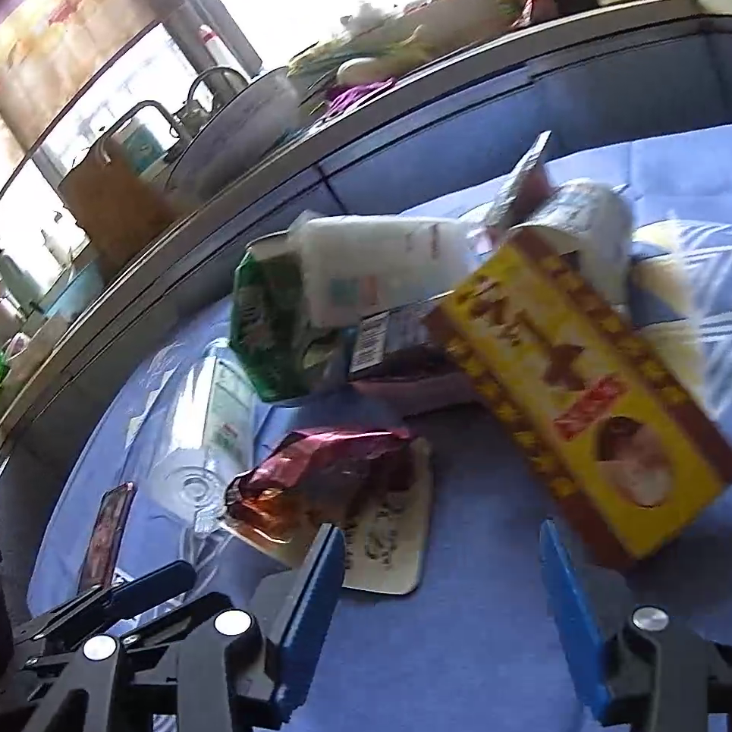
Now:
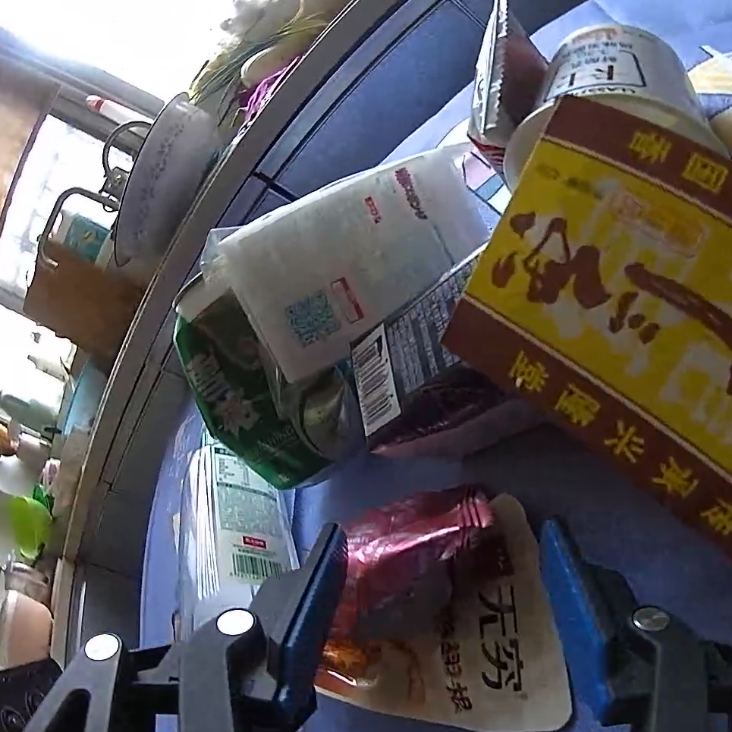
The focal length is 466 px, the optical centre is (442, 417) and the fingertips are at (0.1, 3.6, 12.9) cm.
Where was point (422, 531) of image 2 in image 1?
[364, 433]
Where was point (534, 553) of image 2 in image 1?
[426, 480]
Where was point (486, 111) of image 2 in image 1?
[496, 213]
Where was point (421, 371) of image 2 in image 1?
[401, 343]
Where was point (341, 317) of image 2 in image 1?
[362, 299]
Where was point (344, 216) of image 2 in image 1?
[390, 239]
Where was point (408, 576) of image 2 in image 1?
[348, 456]
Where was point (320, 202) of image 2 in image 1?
[379, 224]
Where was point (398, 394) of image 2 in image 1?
[382, 352]
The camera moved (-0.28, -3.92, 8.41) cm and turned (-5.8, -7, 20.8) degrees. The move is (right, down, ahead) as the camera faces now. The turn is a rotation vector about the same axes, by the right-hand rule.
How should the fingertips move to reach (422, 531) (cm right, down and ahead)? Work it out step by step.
Same point in image 1: (364, 433)
Lens distortion: small
Corrected for the turn = (364, 433) rotated by (5.8, 7, -20.8) degrees = (423, 403)
Shift in y = 403 − 531 = -128 px
Pixels from centre = 403 − 417 = -14 px
Depth = (focal length × move down − pixels from centre × move ahead) ÷ shift = (466 × (-3.92) − (-14) × 8.41) ÷ (-128) = (-1826.72 − (-117.74)) ÷ (-128) = -1708.98 ÷ (-128) = 13.4 cm
Right of the camera = (x − centre x) × depth ÷ focal length = (422 − 442) × 13.4 ÷ 466 = -0.6 cm
Down from the camera = (y − centre y) × depth ÷ focal length = (531 − 417) × 13.4 ÷ 466 = 3.3 cm
Offset = (right, down, depth) − fingertips = (-0.6, 3.3, 13.4) − (0.1, 3.6, 12.9) = (-0.7, -0.3, 0.5) cm
Would the fingertips close on that exact spot? maybe
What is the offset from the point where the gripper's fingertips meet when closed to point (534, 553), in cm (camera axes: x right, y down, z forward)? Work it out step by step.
Same point in image 1: (426, 480)
Lens distortion: small
Corrected for the turn = (426, 480) rotated by (5.8, 7, -20.8) degrees = (497, 425)
Shift in y = 425 − 553 = -128 px
Pixels from centre = 425 − 417 = 8 px
Depth = (focal length × move down − pixels from centre × move ahead) ÷ shift = (466 × (-3.92) − 8 × 8.41) ÷ (-128) = (-1826.72 − 67.28) ÷ (-128) = -1894 ÷ (-128) = 14.8 cm
Right of the camera ≈ 3.1 cm
Down from the camera ≈ 4.5 cm
Offset = (right, down, depth) − fingertips = (3.1, 4.5, 14.8) − (0.1, 3.6, 12.9) = (3.0, 0.9, 1.9) cm
Would the fingertips close on that exact spot? no
